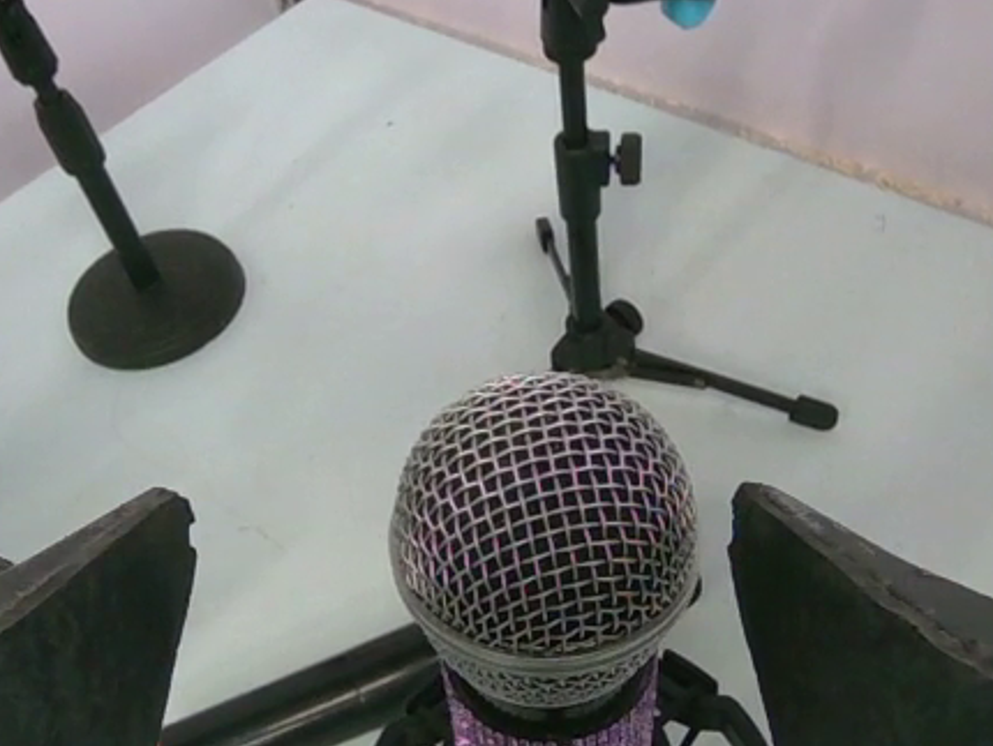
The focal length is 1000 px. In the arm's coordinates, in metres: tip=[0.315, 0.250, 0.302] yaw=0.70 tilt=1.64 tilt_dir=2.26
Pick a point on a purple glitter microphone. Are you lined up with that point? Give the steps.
Purple glitter microphone: pixel (546, 527)
Spot straight below the gripper: (459, 508)
Offset right in the picture ≈ 0.013 m
Offset up in the picture ≈ -0.005 m
Picture right, in the arm's axes = (cos(yaw), sin(yaw)) = (cos(0.70), sin(0.70)) = (0.765, 0.644)
Picture up, in the arm's axes = (-sin(yaw), cos(yaw)) = (-0.644, 0.765)
Move = offset right * picture right + offset up * picture up = 0.013 * (0.765, 0.644) + (-0.005) * (-0.644, 0.765) = (0.013, 0.005) m
Target = tip + move = (0.315, 0.250) + (0.013, 0.005) = (0.328, 0.255) m
Distance to move = sqrt(0.013^2 + 0.005^2) = 0.014 m
Lined up (within 0.02 m)? 0.014 < 0.02, so yes
